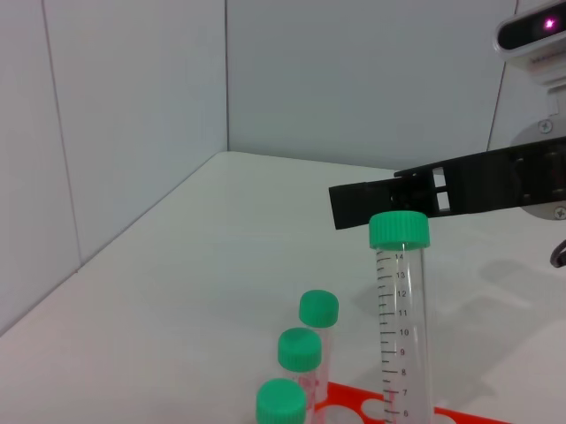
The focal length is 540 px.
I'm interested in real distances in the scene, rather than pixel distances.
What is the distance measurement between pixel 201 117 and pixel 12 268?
35.5cm

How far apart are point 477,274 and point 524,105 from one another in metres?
0.305

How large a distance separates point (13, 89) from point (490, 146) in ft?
1.978

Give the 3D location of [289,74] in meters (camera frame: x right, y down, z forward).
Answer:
(0.018, -0.197, 0.757)

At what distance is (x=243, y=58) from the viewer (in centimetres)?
76.1

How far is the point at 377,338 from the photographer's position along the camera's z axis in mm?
436

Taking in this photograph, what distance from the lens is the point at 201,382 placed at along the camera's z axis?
38.4 cm

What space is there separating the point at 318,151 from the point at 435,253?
0.289 meters

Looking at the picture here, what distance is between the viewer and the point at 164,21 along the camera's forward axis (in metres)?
0.577

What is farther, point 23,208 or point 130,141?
point 130,141

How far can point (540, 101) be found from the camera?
0.710 metres

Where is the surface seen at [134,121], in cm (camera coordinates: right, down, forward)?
(-14.6, -9.5, 55.4)

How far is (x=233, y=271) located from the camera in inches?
20.27

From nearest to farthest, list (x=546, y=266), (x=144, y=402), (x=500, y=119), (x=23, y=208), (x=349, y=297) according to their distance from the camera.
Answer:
(x=144, y=402) < (x=23, y=208) < (x=349, y=297) < (x=546, y=266) < (x=500, y=119)

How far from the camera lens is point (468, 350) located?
42.8cm

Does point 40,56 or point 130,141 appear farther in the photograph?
point 130,141

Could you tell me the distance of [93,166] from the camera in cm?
49.7

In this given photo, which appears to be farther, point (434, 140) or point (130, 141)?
point (434, 140)

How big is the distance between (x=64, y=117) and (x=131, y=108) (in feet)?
0.346

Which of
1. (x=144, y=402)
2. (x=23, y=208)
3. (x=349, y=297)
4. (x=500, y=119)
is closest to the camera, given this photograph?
(x=144, y=402)

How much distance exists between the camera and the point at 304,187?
70.3cm

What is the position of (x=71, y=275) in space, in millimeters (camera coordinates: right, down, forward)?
(-190, 56, 500)

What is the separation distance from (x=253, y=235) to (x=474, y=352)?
25.3 centimetres
